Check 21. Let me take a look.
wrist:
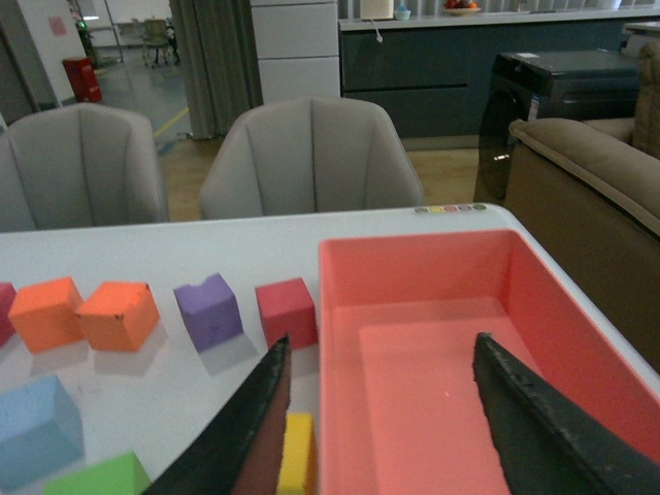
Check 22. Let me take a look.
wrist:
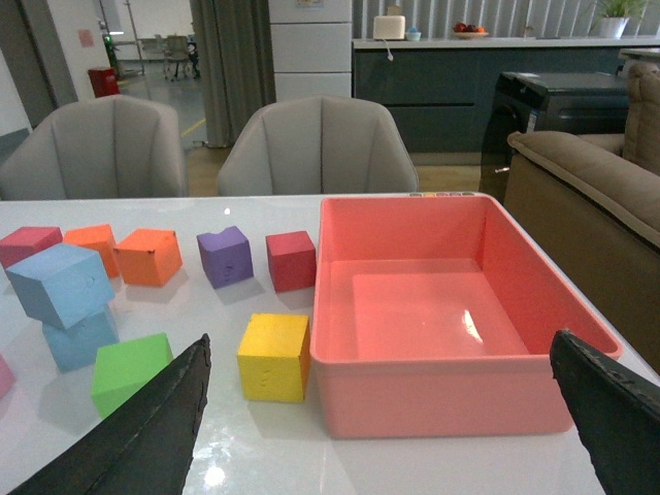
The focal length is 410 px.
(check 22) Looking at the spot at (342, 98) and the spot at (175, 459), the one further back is the spot at (342, 98).
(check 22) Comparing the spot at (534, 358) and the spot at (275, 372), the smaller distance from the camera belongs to the spot at (534, 358).
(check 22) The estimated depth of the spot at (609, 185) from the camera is 115 cm.
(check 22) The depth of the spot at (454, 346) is 47 cm.
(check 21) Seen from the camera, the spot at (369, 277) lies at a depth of 52 cm.
